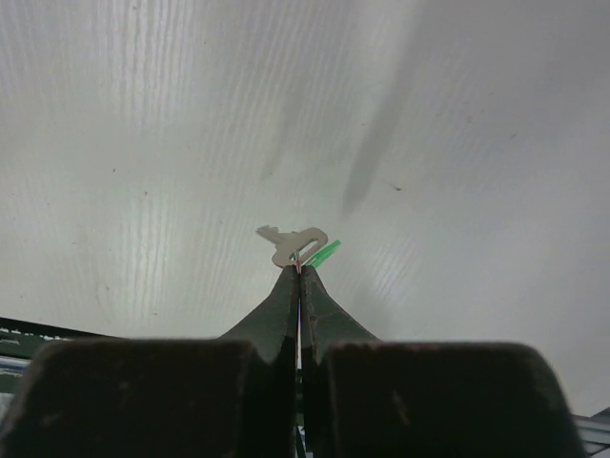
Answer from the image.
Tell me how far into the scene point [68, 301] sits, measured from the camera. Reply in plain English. Roughly 0.283 meters from the viewpoint.
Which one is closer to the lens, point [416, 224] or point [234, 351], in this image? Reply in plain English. Point [234, 351], I think.
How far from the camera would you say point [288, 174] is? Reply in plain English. I'd estimate 0.206 meters.
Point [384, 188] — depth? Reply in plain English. 0.211 meters.
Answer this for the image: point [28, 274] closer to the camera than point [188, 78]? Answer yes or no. No.
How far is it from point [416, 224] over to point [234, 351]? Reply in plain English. Close to 0.207 meters.
